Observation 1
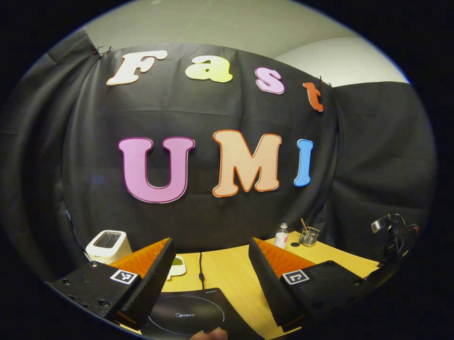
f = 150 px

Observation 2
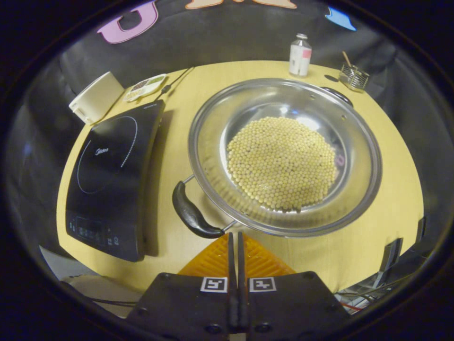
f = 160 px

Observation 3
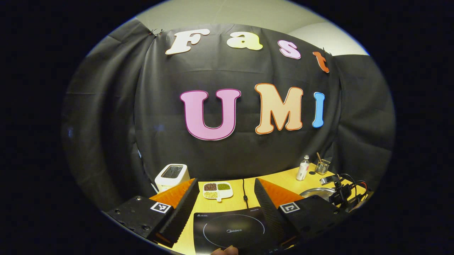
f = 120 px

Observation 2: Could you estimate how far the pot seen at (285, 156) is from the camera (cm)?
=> I'd say 23.4 cm.
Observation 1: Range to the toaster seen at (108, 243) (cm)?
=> 35.5 cm, roughly.
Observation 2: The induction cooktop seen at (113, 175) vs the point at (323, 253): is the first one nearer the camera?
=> No
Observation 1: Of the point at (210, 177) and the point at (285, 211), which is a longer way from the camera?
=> Looks like the point at (285, 211).
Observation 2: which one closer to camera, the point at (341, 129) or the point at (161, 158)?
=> The nearer one is the point at (341, 129).
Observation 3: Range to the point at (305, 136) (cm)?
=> Roughly 62.3 cm.
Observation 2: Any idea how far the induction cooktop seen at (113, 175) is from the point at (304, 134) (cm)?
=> Roughly 35.6 cm in a straight line.
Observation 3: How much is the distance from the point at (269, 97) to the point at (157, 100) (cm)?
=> I get 60.7 cm.
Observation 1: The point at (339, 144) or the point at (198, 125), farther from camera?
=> The point at (339, 144), by depth.
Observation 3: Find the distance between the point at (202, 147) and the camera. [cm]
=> Maybe 59.3 cm.
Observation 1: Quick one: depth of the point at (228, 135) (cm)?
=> 58.2 cm, roughly.
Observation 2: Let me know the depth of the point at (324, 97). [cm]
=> Close to 20.2 cm.
